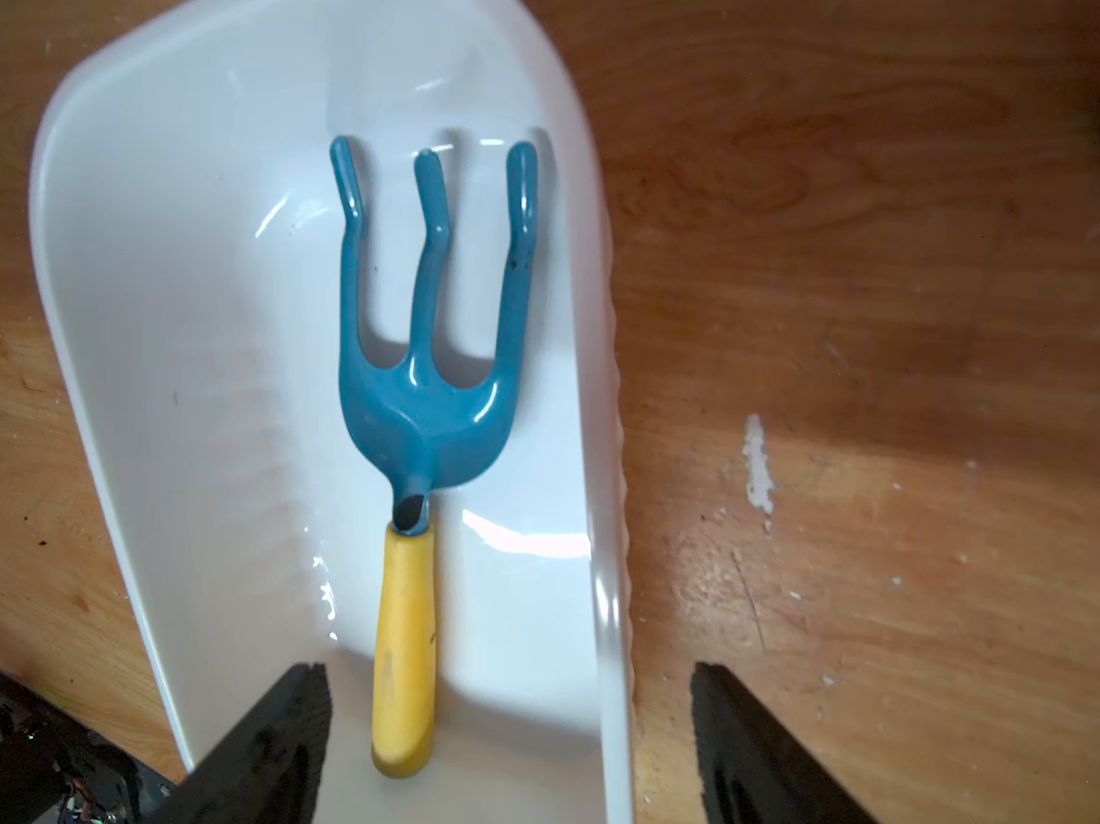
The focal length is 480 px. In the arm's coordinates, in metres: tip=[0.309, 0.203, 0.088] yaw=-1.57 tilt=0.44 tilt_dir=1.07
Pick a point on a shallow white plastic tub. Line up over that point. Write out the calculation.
Shallow white plastic tub: at (185, 210)
Spot straight below the gripper: (607, 527)
Offset right in the picture ≈ -0.142 m
Offset up in the picture ≈ 0.095 m
Picture right, in the arm's axes = (cos(yaw), sin(yaw)) = (cos(-1.57), sin(-1.57)) = (0.001, -1.000)
Picture up, in the arm's axes = (-sin(yaw), cos(yaw)) = (1.000, 0.001)
Move = offset right × picture right + offset up × picture up = -0.142 × (0.001, -1.000) + 0.095 × (1.000, 0.001) = (0.095, 0.142) m
Goal = tip + move = (0.309, 0.203) + (0.095, 0.142) = (0.404, 0.345) m
Distance to move = √(0.095² + 0.142²) = 0.171 m
Lined up already (within 0.02 m)? 0.171 ≥ 0.02, so no
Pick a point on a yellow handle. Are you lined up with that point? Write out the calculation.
Yellow handle: at (406, 638)
Spot straight below the gripper: (607, 527)
Offset right in the picture ≈ -0.066 m
Offset up in the picture ≈ -0.043 m
Picture right, in the arm's axes = (cos(yaw), sin(yaw)) = (cos(-1.57), sin(-1.57)) = (0.001, -1.000)
Picture up, in the arm's axes = (-sin(yaw), cos(yaw)) = (1.000, 0.001)
Move = offset right × picture right + offset up × picture up = -0.066 × (0.001, -1.000) + (-0.043) × (1.000, 0.001) = (-0.043, 0.066) m
Goal = tip + move = (0.309, 0.203) + (-0.043, 0.066) = (0.266, 0.269) m
Distance to move = √((-0.043)² + 0.066²) = 0.079 m
Lined up (within 0.02 m)? 0.079 ≥ 0.02, so no
